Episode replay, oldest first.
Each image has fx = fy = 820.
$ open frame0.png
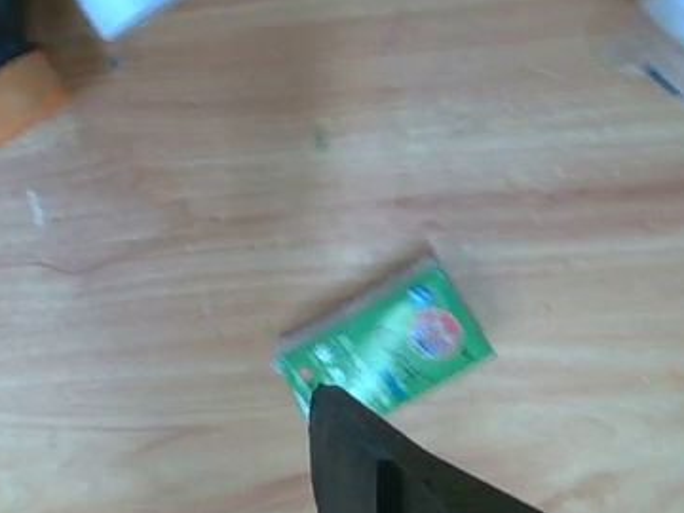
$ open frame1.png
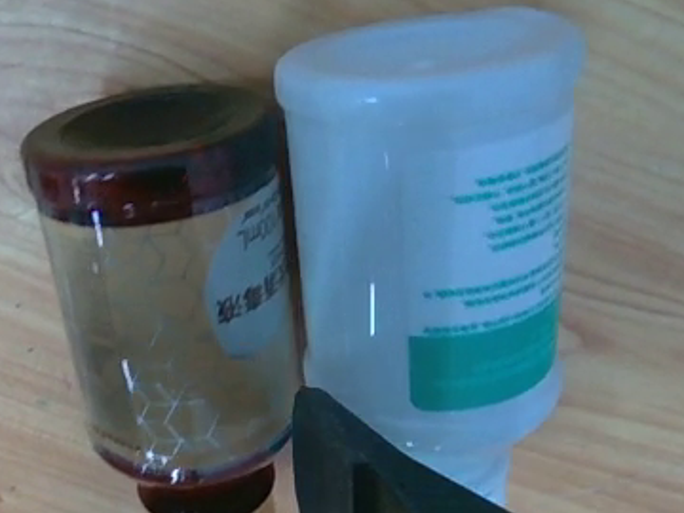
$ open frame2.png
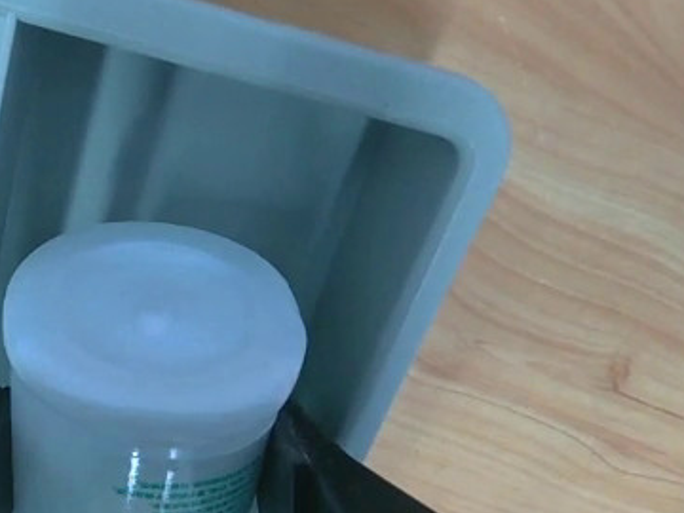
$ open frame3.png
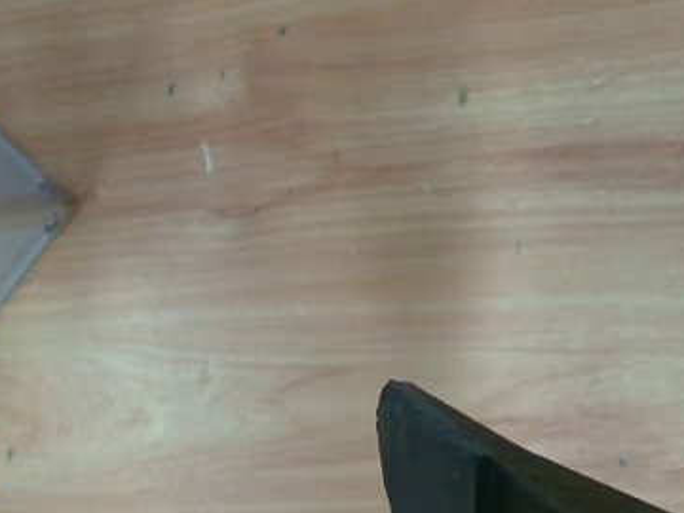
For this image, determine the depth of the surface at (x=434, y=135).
Around 29.5 centimeters.
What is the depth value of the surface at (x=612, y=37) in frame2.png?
Its depth is about 15.7 centimeters.
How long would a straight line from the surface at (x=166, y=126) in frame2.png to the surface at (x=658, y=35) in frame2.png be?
8.8 centimeters or so.
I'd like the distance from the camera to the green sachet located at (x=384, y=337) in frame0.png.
The depth is 25.1 centimeters.
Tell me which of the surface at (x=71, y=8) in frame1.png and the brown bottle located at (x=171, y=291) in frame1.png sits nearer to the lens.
The brown bottle located at (x=171, y=291) in frame1.png is in front.
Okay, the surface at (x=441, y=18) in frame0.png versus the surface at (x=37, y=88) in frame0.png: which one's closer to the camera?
the surface at (x=37, y=88) in frame0.png
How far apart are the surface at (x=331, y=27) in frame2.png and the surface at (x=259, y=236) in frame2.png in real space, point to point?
~4.1 centimeters
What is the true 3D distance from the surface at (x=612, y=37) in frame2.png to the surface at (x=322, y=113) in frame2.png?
My estimate is 5.2 centimeters.
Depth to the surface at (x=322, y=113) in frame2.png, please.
Roughly 15.1 centimeters.
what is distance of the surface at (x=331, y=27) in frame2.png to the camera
14.5 centimeters from the camera.
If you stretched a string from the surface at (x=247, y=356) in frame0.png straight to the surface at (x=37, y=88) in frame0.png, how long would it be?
Around 11.0 centimeters.
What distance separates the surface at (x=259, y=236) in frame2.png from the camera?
Somewhere near 15.9 centimeters.
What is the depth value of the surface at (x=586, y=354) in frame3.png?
That's 29.7 centimeters.
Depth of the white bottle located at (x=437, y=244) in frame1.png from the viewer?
Depth: 12.5 centimeters.
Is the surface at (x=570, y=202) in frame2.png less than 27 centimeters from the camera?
yes
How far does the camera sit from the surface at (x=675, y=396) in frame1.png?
The depth is 18.9 centimeters.
